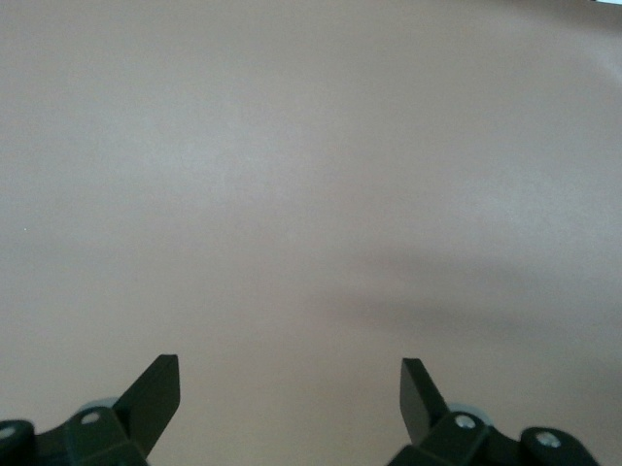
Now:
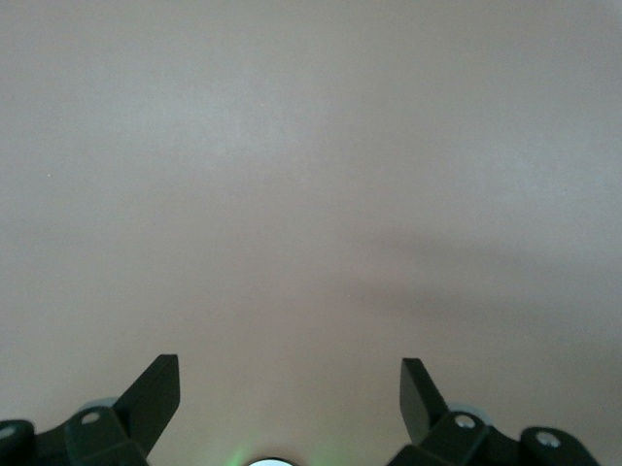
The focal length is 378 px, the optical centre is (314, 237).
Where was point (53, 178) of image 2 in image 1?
[30, 231]
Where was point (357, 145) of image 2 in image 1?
[346, 198]
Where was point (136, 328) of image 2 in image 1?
[113, 390]
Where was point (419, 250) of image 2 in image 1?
[412, 307]
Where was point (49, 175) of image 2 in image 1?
[25, 228]
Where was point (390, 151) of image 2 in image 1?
[380, 205]
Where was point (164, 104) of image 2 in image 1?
[148, 157]
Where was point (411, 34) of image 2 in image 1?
[400, 89]
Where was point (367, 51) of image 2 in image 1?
[356, 106]
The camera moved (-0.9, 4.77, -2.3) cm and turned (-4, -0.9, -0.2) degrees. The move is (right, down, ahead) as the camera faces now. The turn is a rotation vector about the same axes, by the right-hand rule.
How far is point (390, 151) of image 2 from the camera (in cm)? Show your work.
Same point in image 1: (380, 205)
Lens distortion: small
With the camera's turn undone = (380, 205) rotated by (4, 0.9, 0.2) degrees = (387, 178)
Disparity in y = 178 − 151 = 27 px
Pixels from centre = 178 − 237 = -59 px
Depth = (focal length × move down − pixels from centre × move ahead) / disparity = (378 × 4.77 − (-59) × (-2.3)) / 27 = (1803.06 − 135.7) / 27 = 1667.36 / 27 = 61.8 cm
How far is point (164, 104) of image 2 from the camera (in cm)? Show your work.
Same point in image 1: (148, 157)
Lens distortion: small
With the camera's turn undone = (148, 157) rotated by (4, 0.9, 0.2) degrees = (153, 129)
Disparity in y = 129 − 104 = 25 px
Pixels from centre = 129 − 237 = -108 px
Depth = (focal length × move down − pixels from centre × move ahead) / disparity = (378 × 4.77 − (-108) × (-2.3)) / 25 = (1803.06 − 248.4) / 25 = 1554.66 / 25 = 62.2 cm
